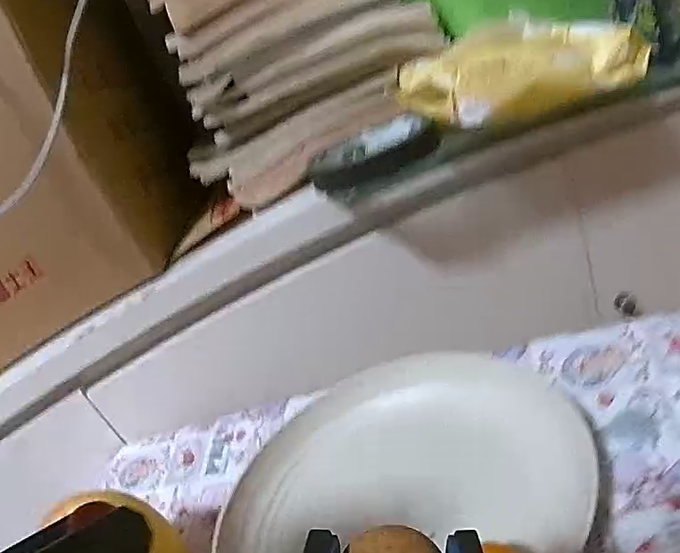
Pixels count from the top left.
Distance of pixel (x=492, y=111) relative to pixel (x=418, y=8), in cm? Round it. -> 15 cm.
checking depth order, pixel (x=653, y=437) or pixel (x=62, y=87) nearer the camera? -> Pixel (x=653, y=437).
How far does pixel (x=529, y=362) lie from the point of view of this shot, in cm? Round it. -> 30 cm.
